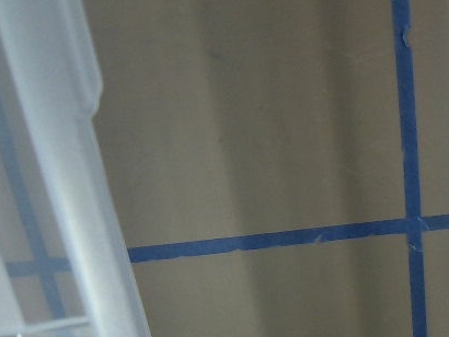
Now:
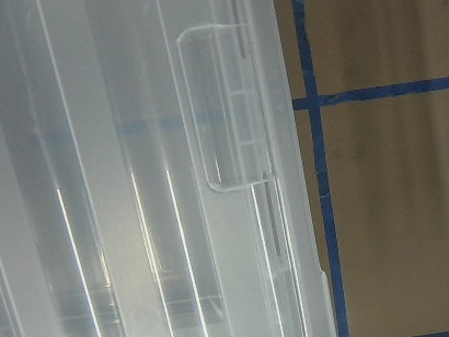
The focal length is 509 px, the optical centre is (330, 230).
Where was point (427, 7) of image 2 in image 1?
[194, 146]
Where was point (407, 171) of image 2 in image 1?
out of view
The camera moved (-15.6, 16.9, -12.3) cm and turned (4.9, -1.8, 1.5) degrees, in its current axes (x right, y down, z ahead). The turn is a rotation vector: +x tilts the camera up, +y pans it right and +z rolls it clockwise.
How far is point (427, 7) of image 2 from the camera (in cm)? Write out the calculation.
In image 1: (194, 146)
Lens distortion: small
Without the rotation = (194, 146) rotated by (-4.9, 1.8, -1.5) degrees = (211, 194)
Disparity in x = 211 - 427 = -216 px
Pixels from centre = 211 - 330 = -119 px
Depth = (focal length * move right - pixels from centre * move ahead) / disparity = (509 * (-15.6) - (-119) * (-12.3)) / (-216) = (-7940.4 - 1463.7) / (-216) = -9404.1 / (-216) = 43.5 cm
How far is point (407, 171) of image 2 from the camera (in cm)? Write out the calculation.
In image 1: out of view, so can't triangulate
Estimated depth ≈ 46.5 cm
